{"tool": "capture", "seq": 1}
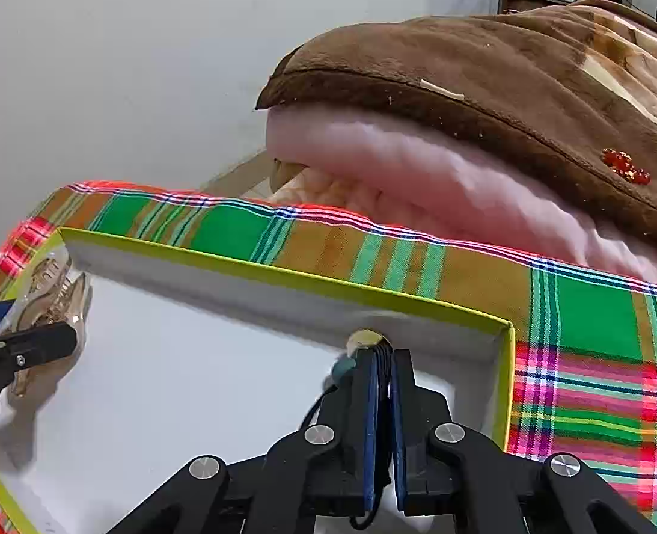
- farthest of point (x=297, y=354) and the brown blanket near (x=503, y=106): The brown blanket near (x=503, y=106).
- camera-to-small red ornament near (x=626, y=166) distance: 24.1 centimeters.
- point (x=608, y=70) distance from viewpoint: 33.9 centimeters.
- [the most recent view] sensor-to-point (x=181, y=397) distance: 14.9 centimeters.
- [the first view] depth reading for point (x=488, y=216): 25.3 centimeters.
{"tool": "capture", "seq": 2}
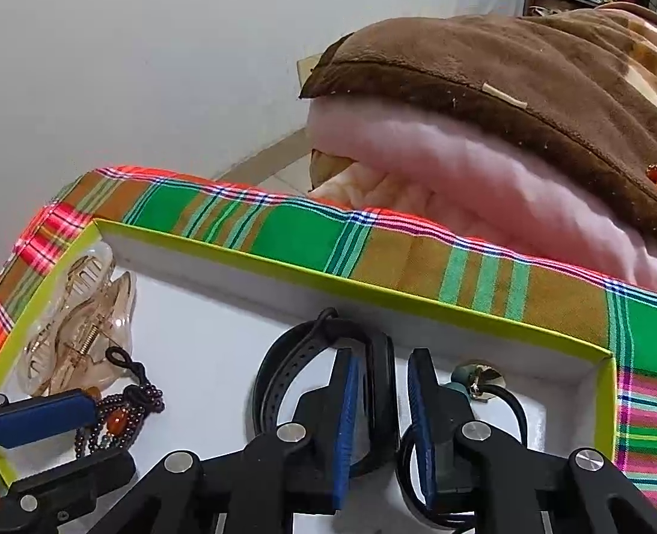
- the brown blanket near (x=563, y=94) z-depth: 25.9 centimeters.
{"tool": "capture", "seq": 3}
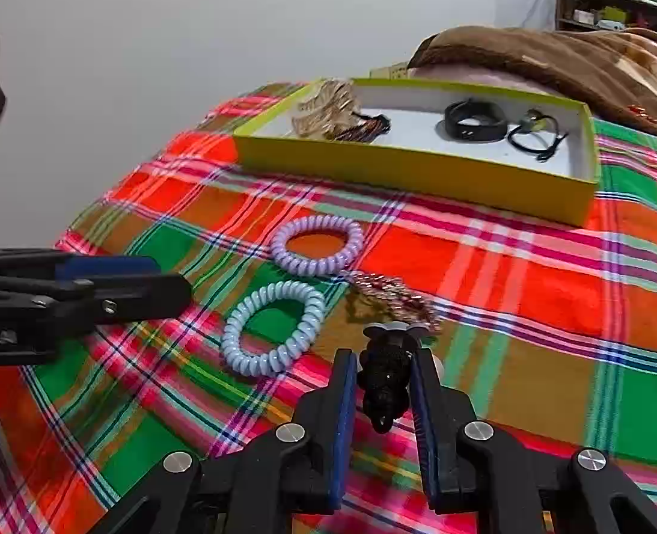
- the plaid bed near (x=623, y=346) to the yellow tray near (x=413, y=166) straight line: 16.2 centimeters.
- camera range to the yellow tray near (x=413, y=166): 22.5 centimeters.
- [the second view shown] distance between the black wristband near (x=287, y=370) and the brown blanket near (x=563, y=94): 32.4 centimeters.
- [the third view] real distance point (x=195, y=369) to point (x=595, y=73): 64.4 centimeters.
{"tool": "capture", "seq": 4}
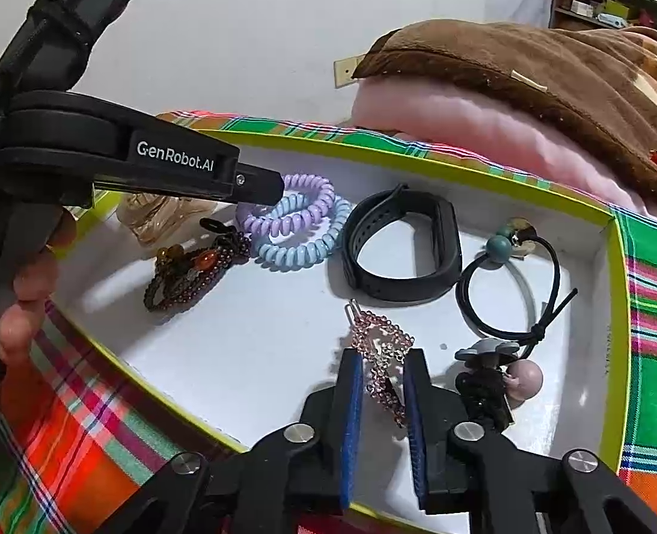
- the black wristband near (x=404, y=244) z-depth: 18.2 centimeters.
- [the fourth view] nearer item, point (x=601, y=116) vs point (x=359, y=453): Point (x=359, y=453).
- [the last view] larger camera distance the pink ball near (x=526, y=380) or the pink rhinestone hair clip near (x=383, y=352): The pink rhinestone hair clip.
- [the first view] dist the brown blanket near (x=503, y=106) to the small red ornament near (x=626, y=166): 12.9 centimeters.
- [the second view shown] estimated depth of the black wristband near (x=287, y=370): 13.9 centimeters.
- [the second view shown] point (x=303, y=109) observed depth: 106.2 centimeters.
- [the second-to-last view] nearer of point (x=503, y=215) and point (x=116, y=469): Point (x=116, y=469).
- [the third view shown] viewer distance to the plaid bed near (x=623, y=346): 12.7 centimeters.
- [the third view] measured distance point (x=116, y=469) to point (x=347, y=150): 23.4 centimeters.
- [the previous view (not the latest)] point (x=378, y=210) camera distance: 23.1 centimeters.
